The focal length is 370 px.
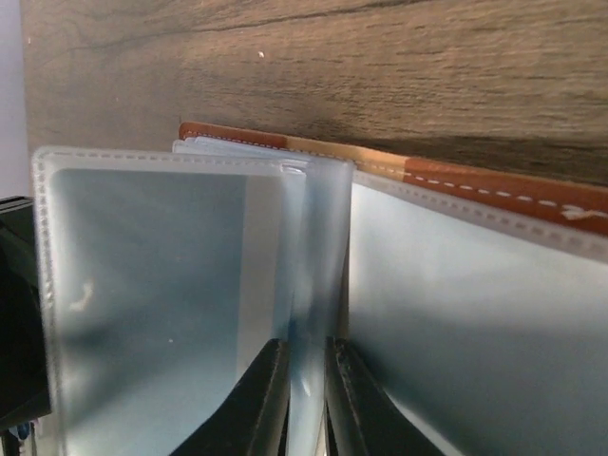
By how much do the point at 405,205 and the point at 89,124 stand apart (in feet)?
0.842

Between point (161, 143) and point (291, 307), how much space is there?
0.118m

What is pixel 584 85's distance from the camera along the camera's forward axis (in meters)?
0.057

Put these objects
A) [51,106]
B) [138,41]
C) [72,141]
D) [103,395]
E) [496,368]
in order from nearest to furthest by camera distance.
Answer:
1. [496,368]
2. [103,395]
3. [138,41]
4. [72,141]
5. [51,106]

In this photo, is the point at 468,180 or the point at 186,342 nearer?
the point at 468,180

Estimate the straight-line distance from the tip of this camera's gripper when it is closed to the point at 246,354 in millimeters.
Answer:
18

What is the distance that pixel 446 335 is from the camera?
0.070m

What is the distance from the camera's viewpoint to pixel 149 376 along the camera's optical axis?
93 mm

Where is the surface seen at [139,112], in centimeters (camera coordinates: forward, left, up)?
(18.9, 8.3, 5.9)

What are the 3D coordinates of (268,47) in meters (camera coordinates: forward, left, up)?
(0.111, 0.010, 0.054)

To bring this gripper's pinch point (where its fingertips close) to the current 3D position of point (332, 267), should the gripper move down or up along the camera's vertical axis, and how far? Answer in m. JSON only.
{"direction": "up", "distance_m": 0.025}

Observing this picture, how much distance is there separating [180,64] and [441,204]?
0.425ft

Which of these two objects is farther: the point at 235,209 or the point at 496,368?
the point at 235,209

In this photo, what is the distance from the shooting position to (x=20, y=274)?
115mm

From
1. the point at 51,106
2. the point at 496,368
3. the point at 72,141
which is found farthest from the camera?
the point at 51,106

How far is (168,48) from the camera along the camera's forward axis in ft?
0.524

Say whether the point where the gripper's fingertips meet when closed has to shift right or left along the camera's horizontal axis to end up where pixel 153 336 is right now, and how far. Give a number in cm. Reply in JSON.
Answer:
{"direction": "left", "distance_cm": 3.8}

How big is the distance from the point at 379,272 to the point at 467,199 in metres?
0.024

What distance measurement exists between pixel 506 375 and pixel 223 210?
0.067m

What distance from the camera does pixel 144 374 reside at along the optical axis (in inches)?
3.62

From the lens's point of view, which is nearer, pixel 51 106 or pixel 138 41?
pixel 138 41

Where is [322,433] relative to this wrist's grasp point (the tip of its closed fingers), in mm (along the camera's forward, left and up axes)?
(-3, -4, -17)

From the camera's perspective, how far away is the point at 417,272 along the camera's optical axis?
0.074 m

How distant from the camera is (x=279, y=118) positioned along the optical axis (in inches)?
4.33

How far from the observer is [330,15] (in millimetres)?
93

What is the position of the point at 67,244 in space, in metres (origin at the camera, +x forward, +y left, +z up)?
(0.076, 0.049, -0.003)

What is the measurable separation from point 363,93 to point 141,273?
0.217 feet
